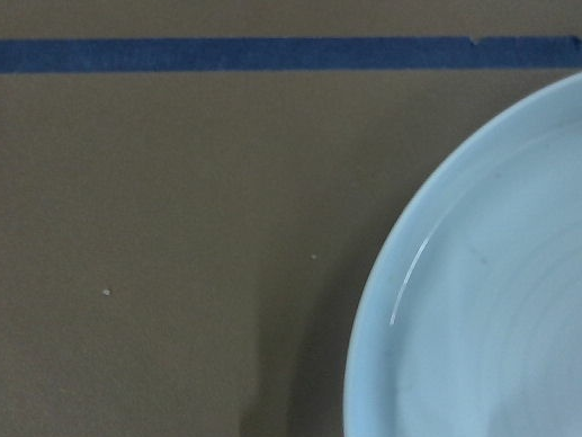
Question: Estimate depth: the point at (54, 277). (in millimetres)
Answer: 157 mm or so.

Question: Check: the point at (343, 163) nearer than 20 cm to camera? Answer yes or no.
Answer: Yes

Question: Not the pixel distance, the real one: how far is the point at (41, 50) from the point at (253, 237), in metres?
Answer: Looks like 0.082 m.

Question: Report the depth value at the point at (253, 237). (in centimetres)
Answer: The point at (253, 237) sits about 15.7 cm away.

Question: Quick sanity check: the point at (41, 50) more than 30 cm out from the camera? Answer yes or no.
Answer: No

